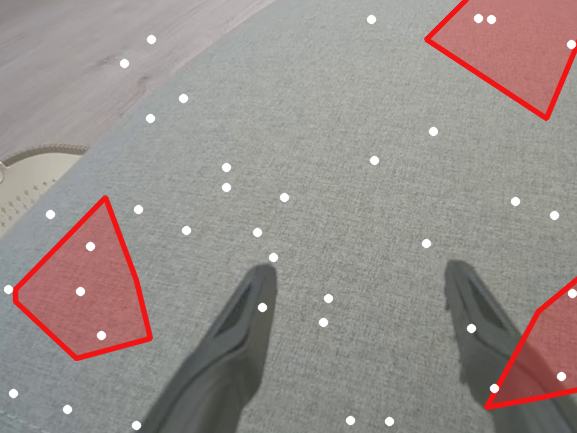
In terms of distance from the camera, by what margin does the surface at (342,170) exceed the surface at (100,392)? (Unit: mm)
46 mm
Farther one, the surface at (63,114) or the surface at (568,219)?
the surface at (63,114)
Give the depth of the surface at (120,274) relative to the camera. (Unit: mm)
198 mm
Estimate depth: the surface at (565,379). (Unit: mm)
132 mm
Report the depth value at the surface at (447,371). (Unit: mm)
142 mm
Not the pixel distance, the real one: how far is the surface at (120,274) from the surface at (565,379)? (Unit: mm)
183 mm
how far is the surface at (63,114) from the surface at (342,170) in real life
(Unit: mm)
1006 mm
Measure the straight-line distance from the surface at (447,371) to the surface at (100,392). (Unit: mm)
128 mm
